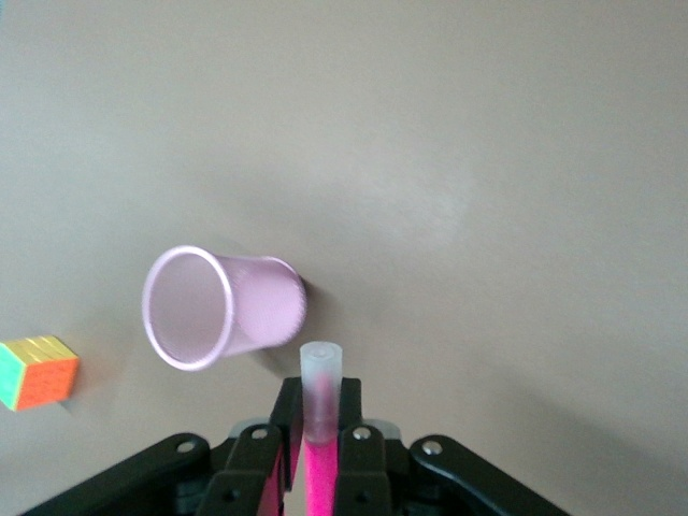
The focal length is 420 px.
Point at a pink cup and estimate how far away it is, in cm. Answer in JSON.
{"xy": [213, 306], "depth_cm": 38.0}
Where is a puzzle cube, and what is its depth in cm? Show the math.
Position in the image: (39, 366)
Opposite edges: (39, 337), (39, 404)
Size in the image = 404 - 337 = 67 px
Real size: about 8.1 cm
Depth = focal length * real size / size in the image = 420 * 8.1 / 67 = 50.8 cm
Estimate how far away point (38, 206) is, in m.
0.57
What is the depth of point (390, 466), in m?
0.11
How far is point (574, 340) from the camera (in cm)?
27.4
